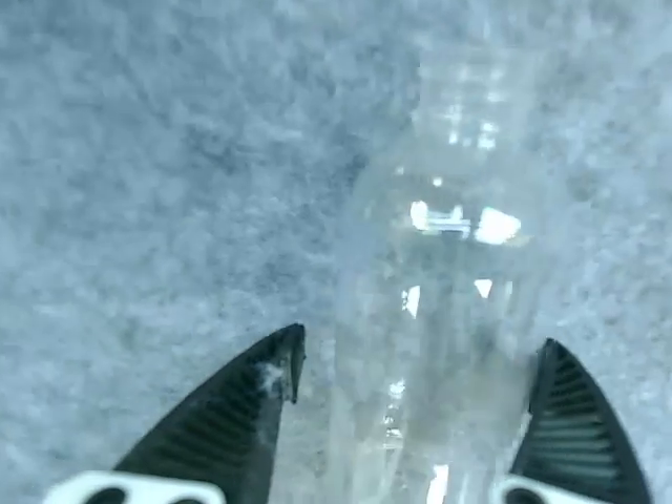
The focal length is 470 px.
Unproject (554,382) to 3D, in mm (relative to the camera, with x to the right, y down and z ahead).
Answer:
(43, 27, 100)

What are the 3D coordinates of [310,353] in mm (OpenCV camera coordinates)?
(-10, 27, 128)

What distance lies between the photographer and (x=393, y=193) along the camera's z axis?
0.356 ft

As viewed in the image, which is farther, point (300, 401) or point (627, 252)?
point (300, 401)

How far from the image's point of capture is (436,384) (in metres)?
0.130

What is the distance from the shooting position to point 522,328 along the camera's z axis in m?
0.122

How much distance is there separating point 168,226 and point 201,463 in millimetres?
56

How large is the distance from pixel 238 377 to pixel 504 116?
0.260 ft

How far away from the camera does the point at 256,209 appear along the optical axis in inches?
4.38

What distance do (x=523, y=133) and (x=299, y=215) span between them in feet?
0.173

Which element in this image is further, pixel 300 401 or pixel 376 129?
pixel 300 401

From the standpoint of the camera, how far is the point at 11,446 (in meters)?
0.145

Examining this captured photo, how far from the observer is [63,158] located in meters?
0.108

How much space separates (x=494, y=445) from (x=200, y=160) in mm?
111

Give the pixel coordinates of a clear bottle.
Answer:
(452, 240)

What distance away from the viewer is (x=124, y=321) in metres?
0.125

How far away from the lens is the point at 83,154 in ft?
0.352

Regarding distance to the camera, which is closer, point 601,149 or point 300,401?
point 601,149
